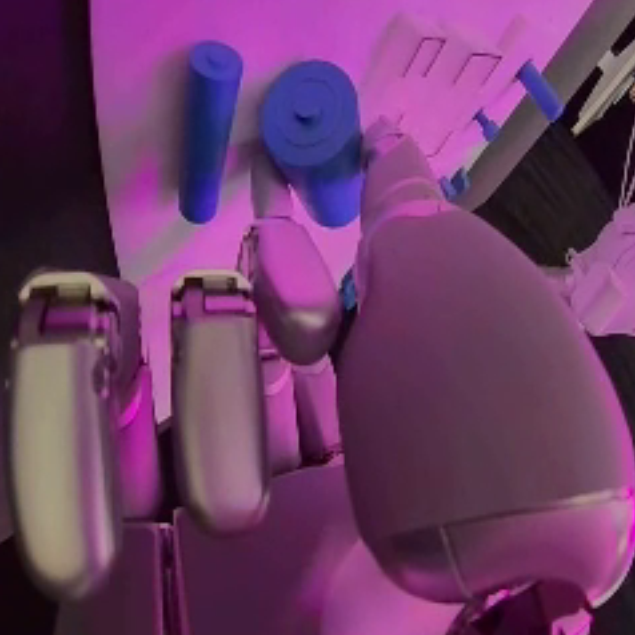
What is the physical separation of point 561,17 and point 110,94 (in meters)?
0.315

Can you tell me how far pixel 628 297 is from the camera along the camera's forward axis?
265 mm

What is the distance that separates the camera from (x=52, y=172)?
8.4cm

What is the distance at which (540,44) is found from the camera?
0.693 ft

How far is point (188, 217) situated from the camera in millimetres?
114

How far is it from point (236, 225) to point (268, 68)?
7.1cm

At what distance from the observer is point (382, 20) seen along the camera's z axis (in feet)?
0.369

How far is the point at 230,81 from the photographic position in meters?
0.078

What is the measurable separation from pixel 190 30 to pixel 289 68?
40mm

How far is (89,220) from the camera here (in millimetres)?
106

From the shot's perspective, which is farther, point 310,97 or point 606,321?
point 606,321

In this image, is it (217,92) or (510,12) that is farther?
(510,12)

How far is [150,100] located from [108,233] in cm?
4.9

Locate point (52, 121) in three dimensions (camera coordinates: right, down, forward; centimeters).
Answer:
(-7.0, -3.7, 7.3)

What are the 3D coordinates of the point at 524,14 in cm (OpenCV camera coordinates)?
(12.9, -15.0, 16.5)

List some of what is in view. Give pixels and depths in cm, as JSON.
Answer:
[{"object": "blue cylindrical rod", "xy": [209, 129], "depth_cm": 8.7}]

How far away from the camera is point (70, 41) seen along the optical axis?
6.2 centimetres
